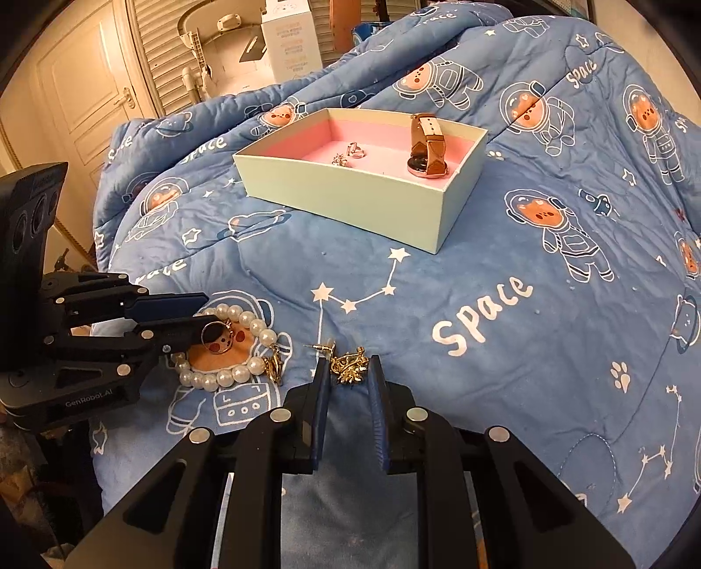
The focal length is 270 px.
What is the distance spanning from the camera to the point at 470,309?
0.140m

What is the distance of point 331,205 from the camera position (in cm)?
19.2

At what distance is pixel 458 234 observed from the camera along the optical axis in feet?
0.584

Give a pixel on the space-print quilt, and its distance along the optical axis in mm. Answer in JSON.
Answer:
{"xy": [525, 350], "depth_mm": 119}

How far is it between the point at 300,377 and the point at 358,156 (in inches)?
9.60

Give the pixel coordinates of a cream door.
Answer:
(79, 96)

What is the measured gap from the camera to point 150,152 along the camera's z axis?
0.260 metres

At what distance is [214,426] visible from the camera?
0.362 ft

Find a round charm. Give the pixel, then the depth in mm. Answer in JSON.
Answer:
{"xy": [217, 337], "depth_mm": 145}

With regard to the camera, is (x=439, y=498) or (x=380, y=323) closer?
(x=439, y=498)

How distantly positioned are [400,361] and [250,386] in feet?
0.253

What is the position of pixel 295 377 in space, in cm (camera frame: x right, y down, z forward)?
(-2.7, 4.1, 12.8)

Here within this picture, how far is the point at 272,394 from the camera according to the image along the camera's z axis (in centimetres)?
12.2

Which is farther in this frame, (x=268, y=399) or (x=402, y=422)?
(x=268, y=399)

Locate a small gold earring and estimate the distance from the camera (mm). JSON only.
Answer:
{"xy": [348, 370], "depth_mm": 123}

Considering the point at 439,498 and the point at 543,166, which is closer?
the point at 439,498

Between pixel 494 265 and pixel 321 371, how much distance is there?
0.416ft

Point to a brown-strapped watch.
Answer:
(427, 145)

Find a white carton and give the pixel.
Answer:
(287, 39)

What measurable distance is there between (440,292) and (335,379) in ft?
0.252

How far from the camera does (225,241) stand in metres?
0.205

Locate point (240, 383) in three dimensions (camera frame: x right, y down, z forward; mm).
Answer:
(-58, 46, 127)

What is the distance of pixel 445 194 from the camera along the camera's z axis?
5.37 inches
